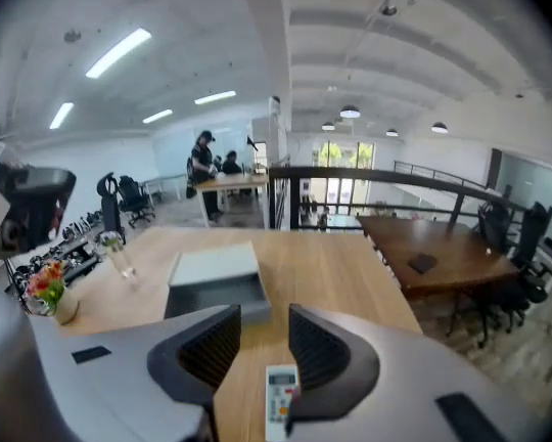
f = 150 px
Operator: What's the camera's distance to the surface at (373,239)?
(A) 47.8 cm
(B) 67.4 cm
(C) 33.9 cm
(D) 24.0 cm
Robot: B
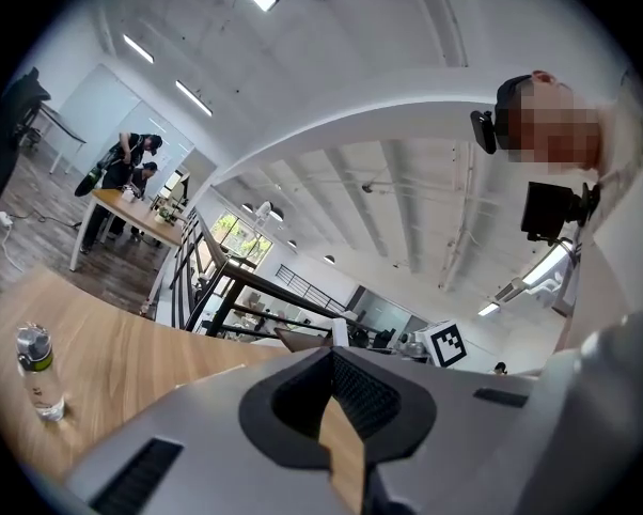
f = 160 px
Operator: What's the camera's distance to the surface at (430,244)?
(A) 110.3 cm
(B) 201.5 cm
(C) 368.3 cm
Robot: C
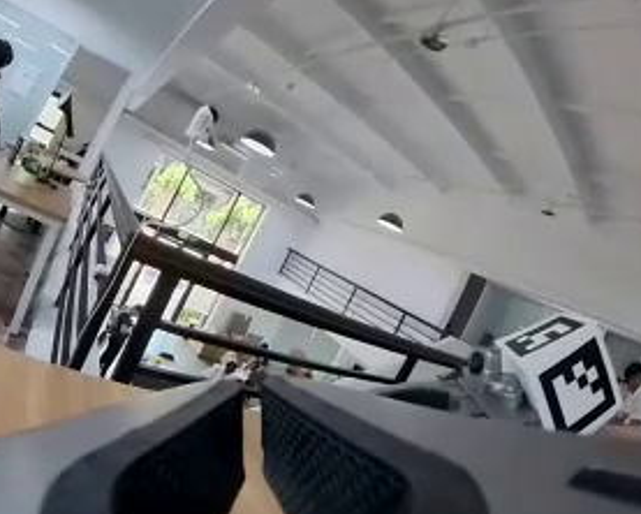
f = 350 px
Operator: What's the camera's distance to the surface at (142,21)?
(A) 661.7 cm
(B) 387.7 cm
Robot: B
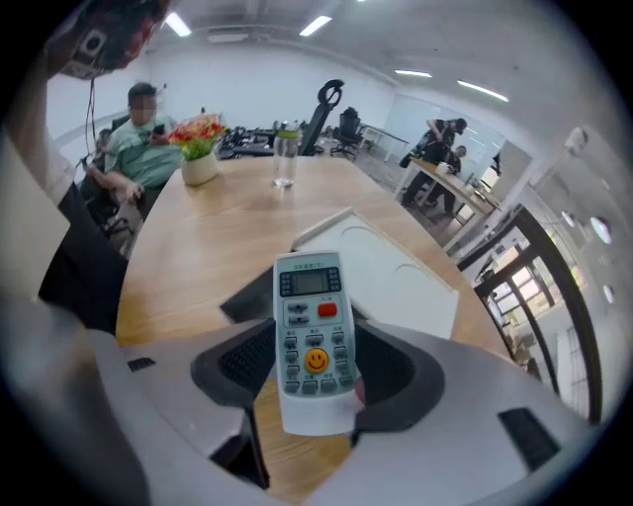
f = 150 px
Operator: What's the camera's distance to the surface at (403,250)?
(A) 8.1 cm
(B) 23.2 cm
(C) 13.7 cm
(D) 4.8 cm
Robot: B
